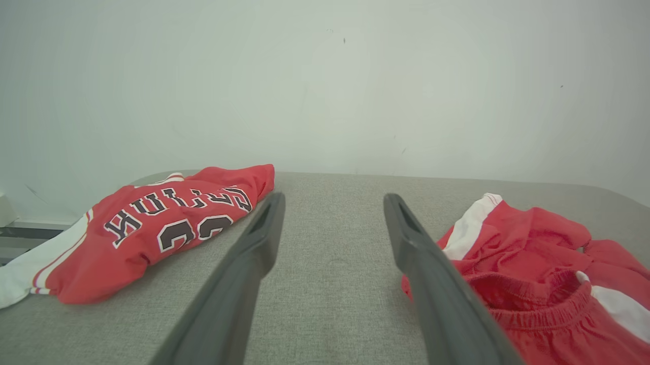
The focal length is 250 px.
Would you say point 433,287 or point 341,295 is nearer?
point 433,287

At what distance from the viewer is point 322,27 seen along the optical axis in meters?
0.533

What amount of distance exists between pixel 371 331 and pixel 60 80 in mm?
823

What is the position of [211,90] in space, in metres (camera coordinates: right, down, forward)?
(-0.263, -0.198, 0.575)

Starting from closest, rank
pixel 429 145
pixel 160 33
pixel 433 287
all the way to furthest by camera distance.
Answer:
pixel 433 287 < pixel 160 33 < pixel 429 145

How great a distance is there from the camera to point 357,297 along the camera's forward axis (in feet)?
0.733

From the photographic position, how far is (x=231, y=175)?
367 mm

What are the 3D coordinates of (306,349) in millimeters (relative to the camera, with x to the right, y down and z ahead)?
(-13, 132, 185)

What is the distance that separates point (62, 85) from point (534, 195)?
1.035 metres

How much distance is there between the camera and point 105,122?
591mm

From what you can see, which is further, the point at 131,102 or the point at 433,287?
the point at 131,102

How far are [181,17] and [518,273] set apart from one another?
2.330ft

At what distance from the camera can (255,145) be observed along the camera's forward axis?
2.071 feet

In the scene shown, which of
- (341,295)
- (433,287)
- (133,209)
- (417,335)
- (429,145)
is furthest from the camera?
(429,145)

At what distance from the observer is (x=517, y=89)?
60.8 centimetres

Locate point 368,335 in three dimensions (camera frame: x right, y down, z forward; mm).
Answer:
(35, 128, 195)

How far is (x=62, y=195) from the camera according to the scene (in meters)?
0.664

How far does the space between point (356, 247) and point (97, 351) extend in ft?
0.785

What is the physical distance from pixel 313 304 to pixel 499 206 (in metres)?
0.299

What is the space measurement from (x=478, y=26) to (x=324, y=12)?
350 millimetres

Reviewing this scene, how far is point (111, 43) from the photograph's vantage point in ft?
1.718

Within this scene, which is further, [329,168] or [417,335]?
[329,168]

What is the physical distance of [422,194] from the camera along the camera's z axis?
0.409m
